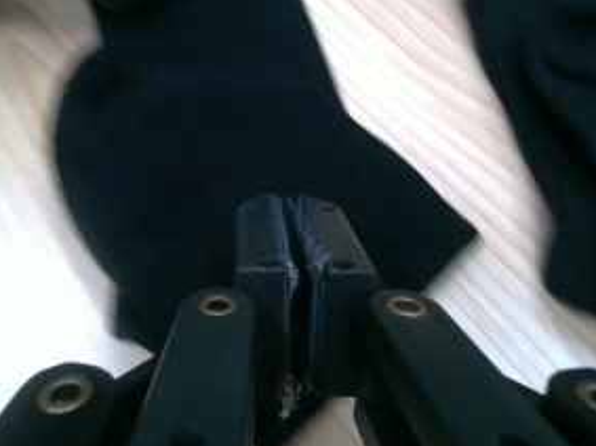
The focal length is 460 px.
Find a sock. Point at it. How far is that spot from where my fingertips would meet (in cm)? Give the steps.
Where the fingertips would meet: pixel (275, 240), depth: about 11.2 cm
Sock: pixel (205, 125), depth: about 13.2 cm
Forward = object depth - fingertip depth = 13.2 - 11.2 = 2.0 cm
Right of the fingertips: about -1.9 cm
Down from the fingertips: about -3.2 cm
Total distance = sqrt(forward^2 + right^2 + down^2) = sqrt(2.0^2 + (-1.9)^2 + (-3.2)^2) = 4.2 cm
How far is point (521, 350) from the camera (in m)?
0.120
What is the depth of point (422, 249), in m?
0.119
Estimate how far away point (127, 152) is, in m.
0.126
